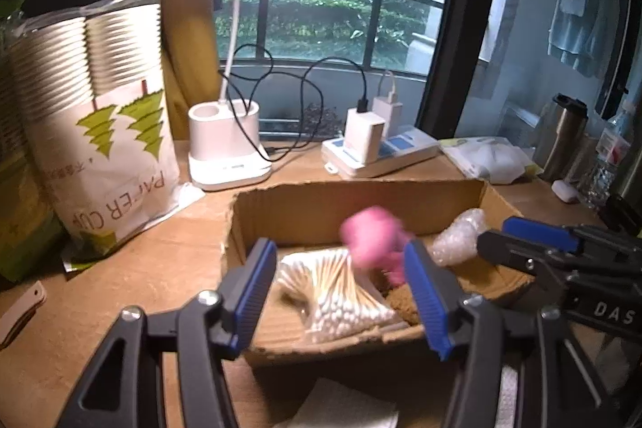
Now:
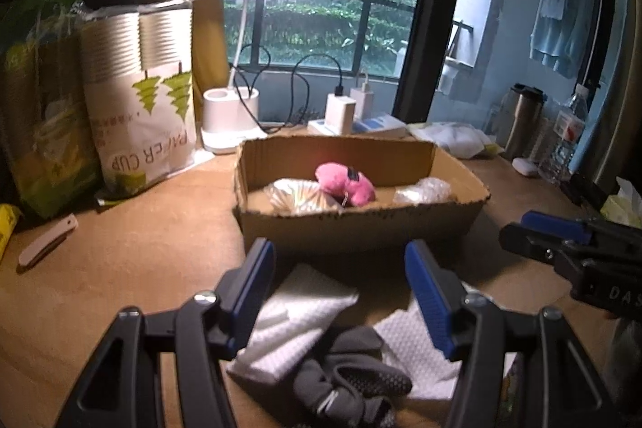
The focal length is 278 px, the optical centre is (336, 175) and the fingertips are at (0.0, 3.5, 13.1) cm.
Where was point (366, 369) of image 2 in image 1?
out of view
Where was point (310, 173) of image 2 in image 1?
[331, 228]
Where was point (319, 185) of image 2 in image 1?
[346, 254]
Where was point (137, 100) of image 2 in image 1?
[86, 141]
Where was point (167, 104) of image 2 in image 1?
[130, 140]
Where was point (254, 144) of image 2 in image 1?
[252, 196]
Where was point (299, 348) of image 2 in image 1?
out of view
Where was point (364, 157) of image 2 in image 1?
[400, 203]
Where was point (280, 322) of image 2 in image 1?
out of view
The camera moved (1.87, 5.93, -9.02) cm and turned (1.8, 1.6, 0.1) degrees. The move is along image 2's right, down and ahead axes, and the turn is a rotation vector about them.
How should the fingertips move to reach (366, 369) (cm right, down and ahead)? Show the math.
Match in image 1: out of view, so can't triangulate
Depth by eye ≈ 14.7 cm
Right of the camera ≈ 1.9 cm
Down from the camera ≈ 12.5 cm
Offset = (right, down, depth) − fingertips = (1.9, 12.5, 14.7) − (0.0, 3.5, 13.1) = (1.9, 9.0, 1.6) cm
Between the fingers? no
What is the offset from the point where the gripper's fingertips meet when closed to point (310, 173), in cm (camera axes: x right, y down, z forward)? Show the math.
Match in image 1: (331, 228)
Lens distortion: small
Without the rotation = (331, 228) rotated by (-1.8, -1.6, -0.1) degrees = (323, 237)
Parallax in y = 237 − 173 = 64 px
Pixels from centre = 237 − 175 = 62 px
Depth = (focal length × move down − pixels from centre × move ahead) / parallax = (278 × 5.93 − 62 × (-9.02)) / 64 = (1648.54 − (-559.24)) / 64 = 2207.78 / 64 = 34.5 cm
Right of the camera = (x − centre x) × depth / focal length = (310 − 336) × 34.5 / 278 = -3.2 cm
Down from the camera = (y − centre y) × depth / focal length = (173 − 175) × 34.5 / 278 = -0.2 cm
Offset = (right, down, depth) − fingertips = (-3.2, -0.2, 34.5) − (0.0, 3.5, 13.1) = (-3.2, -3.7, 21.4) cm
Between the fingers? no
